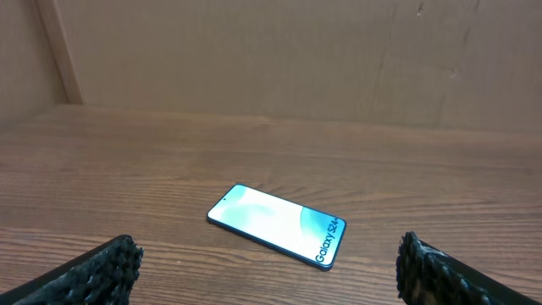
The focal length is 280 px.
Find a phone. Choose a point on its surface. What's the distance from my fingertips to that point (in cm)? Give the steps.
Where the fingertips would meet: at (269, 250), depth ≈ 9.5 cm
Phone: at (294, 229), depth ≈ 31.7 cm
Forward = object depth - fingertip depth = 31.7 - 9.5 = 22.2 cm
Right of the fingertips ≈ 2.7 cm
Down from the fingertips ≈ 5.4 cm
Straight-line distance = sqrt(forward^2 + right^2 + down^2) = sqrt(22.2^2 + 2.7^2 + 5.4^2) = 23.0 cm
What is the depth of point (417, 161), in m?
0.470
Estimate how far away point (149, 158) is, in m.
0.457
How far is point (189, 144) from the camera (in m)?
0.500
